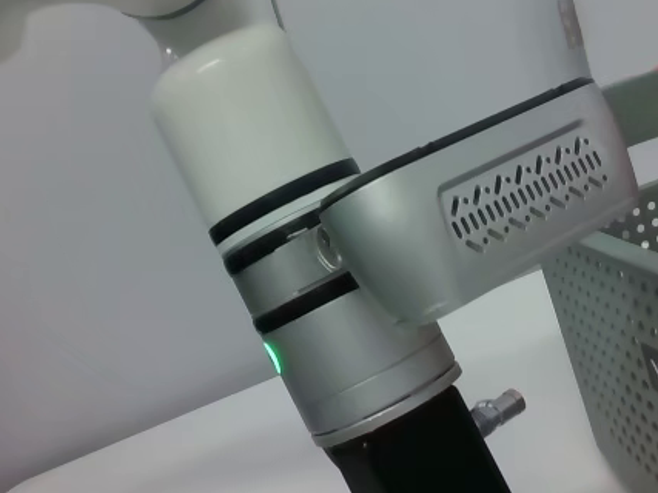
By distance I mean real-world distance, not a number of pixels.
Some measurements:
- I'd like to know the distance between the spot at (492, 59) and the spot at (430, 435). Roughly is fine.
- 57 centimetres
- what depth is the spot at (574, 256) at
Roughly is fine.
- 45 centimetres
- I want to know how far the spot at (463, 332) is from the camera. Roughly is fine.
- 78 centimetres
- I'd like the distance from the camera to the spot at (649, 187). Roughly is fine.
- 55 centimetres
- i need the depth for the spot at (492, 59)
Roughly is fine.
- 85 centimetres
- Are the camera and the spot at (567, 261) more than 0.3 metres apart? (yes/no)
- Yes
